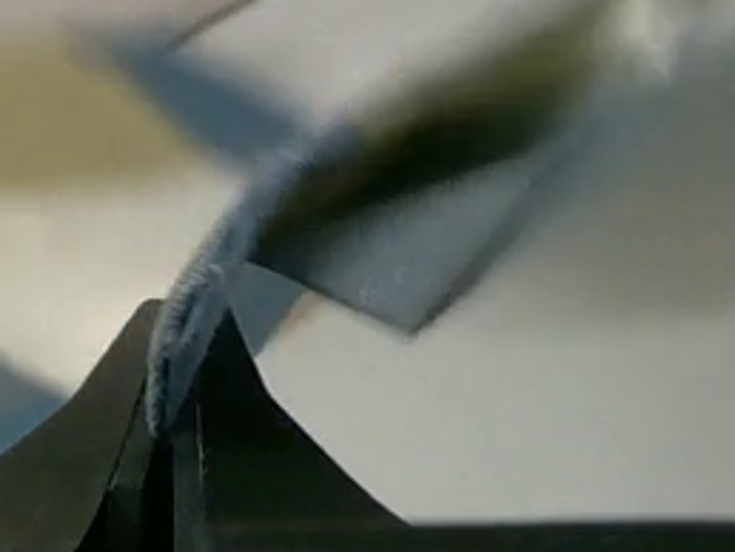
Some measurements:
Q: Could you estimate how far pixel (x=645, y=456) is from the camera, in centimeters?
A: 40.3 centimeters
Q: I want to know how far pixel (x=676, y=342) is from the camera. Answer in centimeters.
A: 41.0 centimeters
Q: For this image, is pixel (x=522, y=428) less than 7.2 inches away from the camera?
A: no
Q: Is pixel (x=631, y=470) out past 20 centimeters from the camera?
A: yes
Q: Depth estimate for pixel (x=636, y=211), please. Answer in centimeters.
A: 44.5 centimeters
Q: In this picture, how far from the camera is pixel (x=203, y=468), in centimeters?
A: 8.9 centimeters
